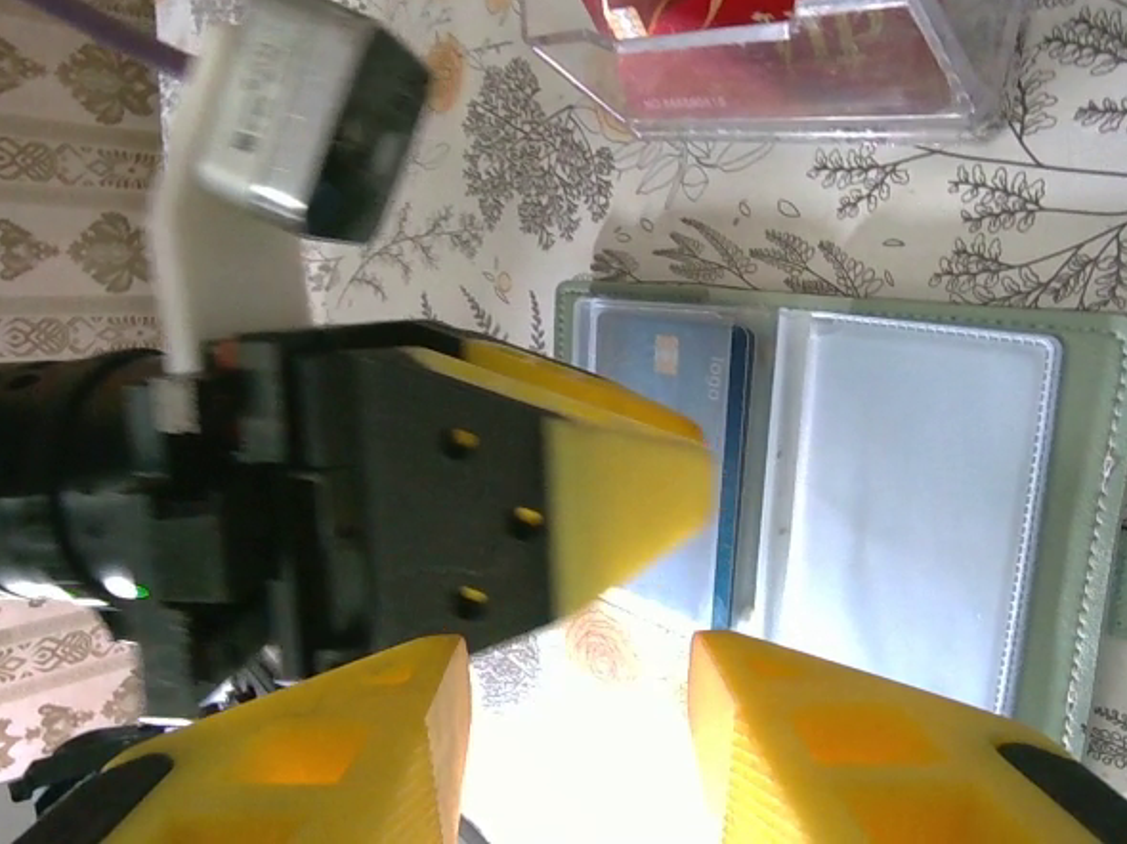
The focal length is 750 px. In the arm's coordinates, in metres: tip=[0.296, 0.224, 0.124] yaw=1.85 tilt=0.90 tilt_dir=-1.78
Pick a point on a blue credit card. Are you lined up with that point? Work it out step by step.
Blue credit card: pixel (690, 365)
Spot straight below the gripper: (930, 522)
Error right in the picture ≈ -0.063 m
Error up in the picture ≈ 0.034 m
Picture right, in the arm's axes = (cos(yaw), sin(yaw)) = (cos(1.85), sin(1.85)) = (-0.276, 0.961)
Picture up, in the arm's axes = (-sin(yaw), cos(yaw)) = (-0.961, -0.276)
Move = error right * picture right + error up * picture up = -0.063 * (-0.276, 0.961) + 0.034 * (-0.961, -0.276) = (-0.015, -0.070) m
Target = tip + move = (0.296, 0.224) + (-0.015, -0.070) = (0.281, 0.154) m
Length of the move = sqrt((-0.015)^2 + (-0.070)^2) = 0.072 m
Lined up (within 0.02 m)? 0.072 >= 0.02, so no
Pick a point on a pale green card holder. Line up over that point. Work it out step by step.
Pale green card holder: pixel (1103, 346)
Spot straight below the gripper: (930, 522)
Error right in the picture ≈ 0.030 m
Error up in the picture ≈ 0.038 m
Picture right, in the arm's axes = (cos(yaw), sin(yaw)) = (cos(1.85), sin(1.85)) = (-0.276, 0.961)
Picture up, in the arm's axes = (-sin(yaw), cos(yaw)) = (-0.961, -0.276)
Move = error right * picture right + error up * picture up = 0.030 * (-0.276, 0.961) + 0.038 * (-0.961, -0.276) = (-0.045, 0.018) m
Target = tip + move = (0.296, 0.224) + (-0.045, 0.018) = (0.251, 0.242) m
Length of the move = sqrt((-0.045)^2 + 0.018^2) = 0.048 m
Lined up to begin with (within 0.02 m)? 0.048 >= 0.02, so no
